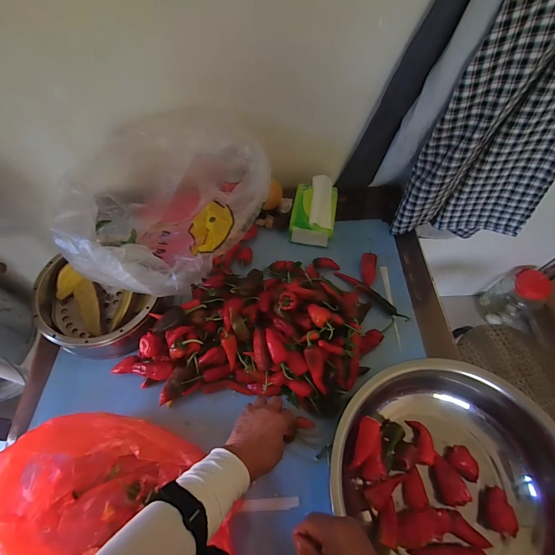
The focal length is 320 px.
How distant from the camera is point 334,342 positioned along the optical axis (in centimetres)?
59.1

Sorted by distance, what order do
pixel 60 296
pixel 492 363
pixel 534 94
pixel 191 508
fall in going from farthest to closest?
pixel 492 363 > pixel 60 296 > pixel 534 94 > pixel 191 508

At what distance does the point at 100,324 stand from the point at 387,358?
56.6cm

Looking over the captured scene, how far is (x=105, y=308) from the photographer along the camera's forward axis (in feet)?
2.137

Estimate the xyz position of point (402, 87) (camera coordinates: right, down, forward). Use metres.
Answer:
(0.237, -0.360, 0.611)

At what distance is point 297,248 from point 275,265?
0.291ft

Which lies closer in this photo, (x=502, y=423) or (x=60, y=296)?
(x=502, y=423)

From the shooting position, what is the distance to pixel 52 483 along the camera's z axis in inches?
19.75

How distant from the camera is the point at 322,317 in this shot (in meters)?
0.575

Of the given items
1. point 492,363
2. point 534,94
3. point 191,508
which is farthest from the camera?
point 492,363

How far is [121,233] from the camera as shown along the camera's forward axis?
2.119ft

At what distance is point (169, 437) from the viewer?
1.684 ft

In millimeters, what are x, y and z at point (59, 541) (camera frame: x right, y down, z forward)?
(-323, 391, 478)

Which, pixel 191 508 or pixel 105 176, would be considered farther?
pixel 105 176

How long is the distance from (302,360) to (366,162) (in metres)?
0.505

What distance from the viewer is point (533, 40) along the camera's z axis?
44.0 centimetres

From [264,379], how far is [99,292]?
14.54 inches

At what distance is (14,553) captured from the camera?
16.36 inches

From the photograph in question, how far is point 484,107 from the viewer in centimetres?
52.2

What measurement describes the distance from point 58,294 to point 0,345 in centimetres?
67.1

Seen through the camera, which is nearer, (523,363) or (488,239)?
(523,363)

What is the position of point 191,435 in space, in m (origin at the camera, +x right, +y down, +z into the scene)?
(-0.151, 0.277, 0.566)

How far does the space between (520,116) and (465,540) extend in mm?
682
